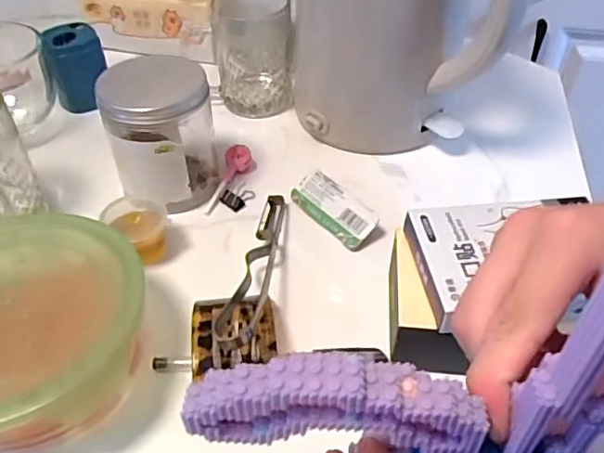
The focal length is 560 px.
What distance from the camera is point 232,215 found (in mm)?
455

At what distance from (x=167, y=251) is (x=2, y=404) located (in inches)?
6.86

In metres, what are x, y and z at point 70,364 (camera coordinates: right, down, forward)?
(-0.119, 0.071, 0.288)

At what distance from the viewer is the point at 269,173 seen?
0.491 m

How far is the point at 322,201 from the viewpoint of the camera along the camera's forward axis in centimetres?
45.0

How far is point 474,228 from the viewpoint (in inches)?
13.53

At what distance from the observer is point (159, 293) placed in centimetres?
40.3

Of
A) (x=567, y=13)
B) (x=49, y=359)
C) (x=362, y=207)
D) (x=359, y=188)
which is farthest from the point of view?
(x=567, y=13)

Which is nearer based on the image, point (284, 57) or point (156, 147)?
point (156, 147)

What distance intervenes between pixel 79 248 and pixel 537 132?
415 millimetres

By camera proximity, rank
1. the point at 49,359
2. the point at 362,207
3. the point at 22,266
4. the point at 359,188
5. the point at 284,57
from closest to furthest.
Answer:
the point at 49,359 → the point at 22,266 → the point at 362,207 → the point at 359,188 → the point at 284,57

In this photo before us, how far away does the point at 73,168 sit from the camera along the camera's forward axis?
511mm

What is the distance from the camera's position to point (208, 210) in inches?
18.08

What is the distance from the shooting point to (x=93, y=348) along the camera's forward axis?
11.62 inches

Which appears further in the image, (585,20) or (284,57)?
(585,20)

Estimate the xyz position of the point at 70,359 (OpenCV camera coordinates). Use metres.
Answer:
(-0.120, 0.069, 0.289)

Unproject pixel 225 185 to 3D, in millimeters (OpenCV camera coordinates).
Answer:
(-65, -35, 474)

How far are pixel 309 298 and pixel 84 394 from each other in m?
0.165

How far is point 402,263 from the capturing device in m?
0.354

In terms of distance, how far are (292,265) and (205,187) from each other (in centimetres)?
10.9

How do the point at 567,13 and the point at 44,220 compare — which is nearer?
the point at 44,220

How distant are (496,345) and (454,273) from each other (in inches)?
4.32

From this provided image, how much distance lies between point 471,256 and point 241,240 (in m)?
0.182
